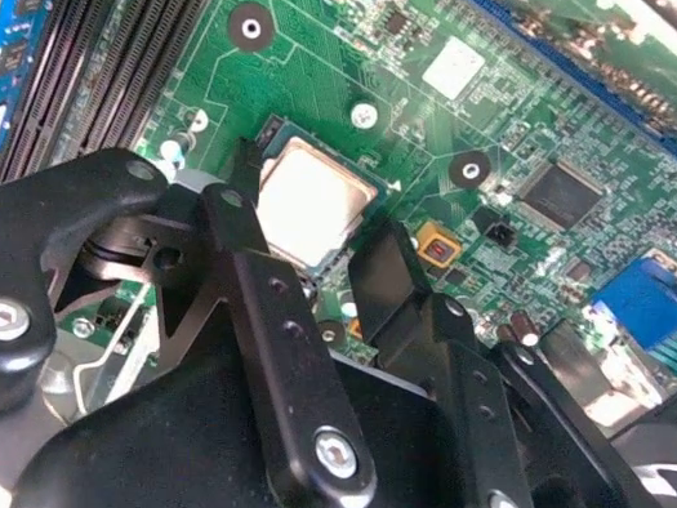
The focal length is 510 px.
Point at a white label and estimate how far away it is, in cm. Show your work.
Position in the image: (458, 63)
Edge pixels: (437, 56), (469, 80)
Apparent size = √((469 − 437)² + (80 − 56)²) = 40 px
Actual size ≈ 1.1 cm
Depth = focal length × actual size ÷ apparent size = 510 × 1.1 ÷ 40 = 14.0 cm
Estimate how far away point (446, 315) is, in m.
0.12
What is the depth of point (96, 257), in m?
0.10
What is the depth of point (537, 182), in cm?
15.1
